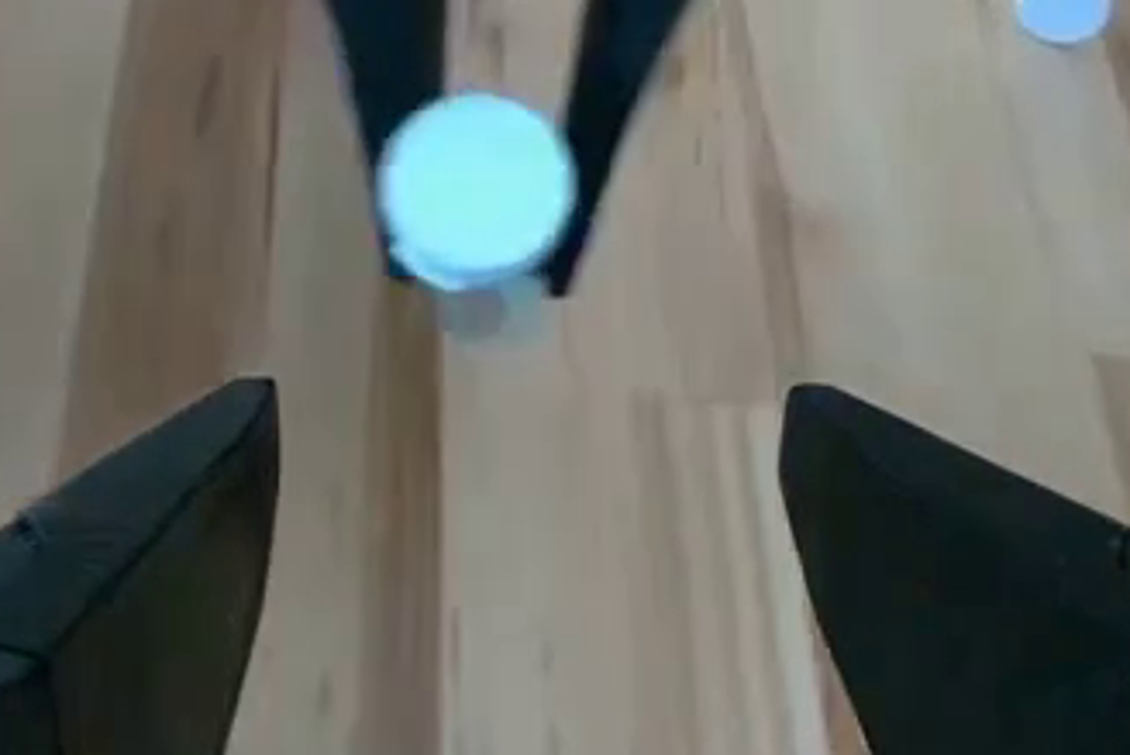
**Question:** From this photo, how wide is the white cap located at x=480, y=163, in cm?
**Answer:** 2.7

**Question:** Where along the depth axis is the white cap located at x=480, y=163, counting from the camera, in cm?
**Answer:** 15.2

